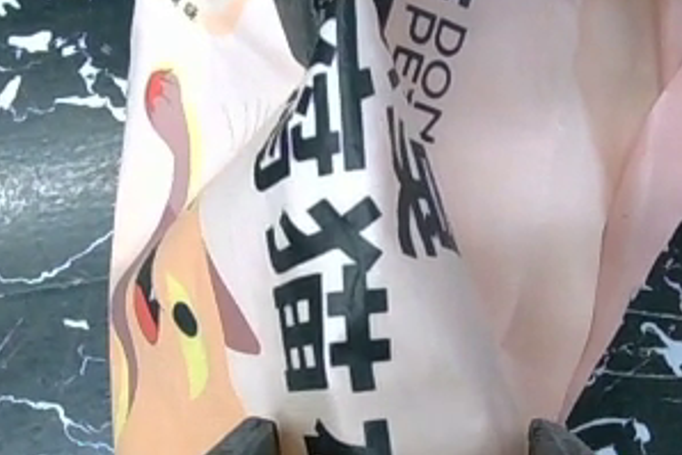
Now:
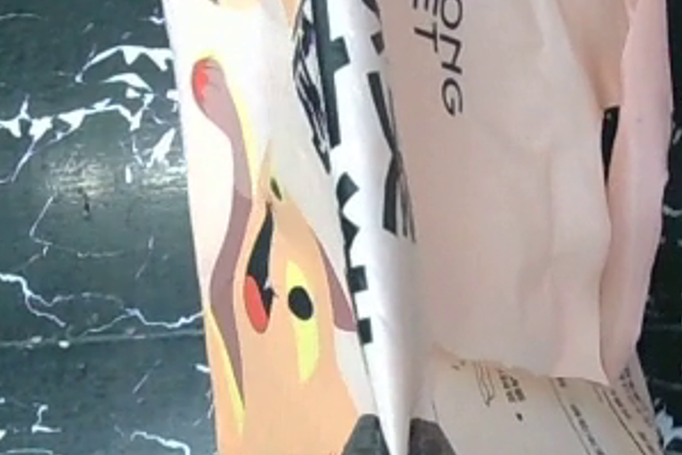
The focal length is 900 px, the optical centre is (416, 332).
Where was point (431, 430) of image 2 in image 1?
moved
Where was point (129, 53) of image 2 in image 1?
out of view
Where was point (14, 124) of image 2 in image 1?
out of view
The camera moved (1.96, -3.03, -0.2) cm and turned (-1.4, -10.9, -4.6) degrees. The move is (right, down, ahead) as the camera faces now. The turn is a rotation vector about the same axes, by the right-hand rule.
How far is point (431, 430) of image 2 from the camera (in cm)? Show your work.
In image 1: it moved, so can't triangulate
Depth: about 13.3 cm
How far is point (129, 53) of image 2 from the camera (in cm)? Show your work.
In image 1: out of view, so can't triangulate
Depth: about 33.0 cm
